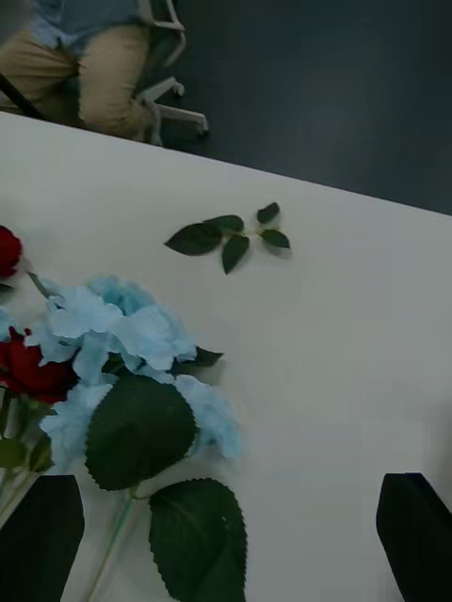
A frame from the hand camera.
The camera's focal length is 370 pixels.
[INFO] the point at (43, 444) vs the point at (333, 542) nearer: The point at (333, 542)
